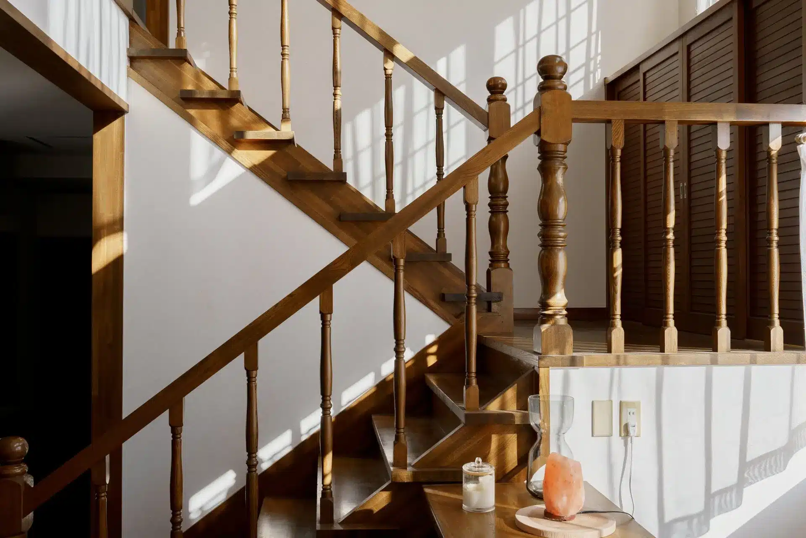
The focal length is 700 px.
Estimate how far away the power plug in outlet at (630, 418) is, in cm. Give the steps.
Edge pixels: (630, 401), (630, 436)
Physical size ~ 11.0 cm
Apparent size = 436 - 401 = 35 px
Depth = focal length * physical size / apparent size = 700 * 11.0 / 35 = 220.0 cm
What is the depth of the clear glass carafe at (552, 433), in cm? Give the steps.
Edge pixels: (545, 394), (542, 497)
Physical size ~ 28.5 cm
Apparent size = sqrt((545 - 542)**2 + (497 - 394)**2) = 103 px
Depth = focal length * physical size / apparent size = 700 * 28.5 / 103 = 193.7 cm
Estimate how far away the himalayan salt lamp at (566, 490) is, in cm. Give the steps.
Edge pixels: (563, 455), (563, 520)
Physical size ~ 16.1 cm
Apparent size = 520 - 455 = 65 px
Depth = focal length * physical size / apparent size = 700 * 16.1 / 65 = 173.4 cm
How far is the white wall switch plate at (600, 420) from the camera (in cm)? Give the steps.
Edge pixels: (602, 400), (602, 436)
Physical size ~ 11.4 cm
Apparent size = 436 - 400 = 36 px
Depth = focal length * physical size / apparent size = 700 * 11.4 / 36 = 221.7 cm
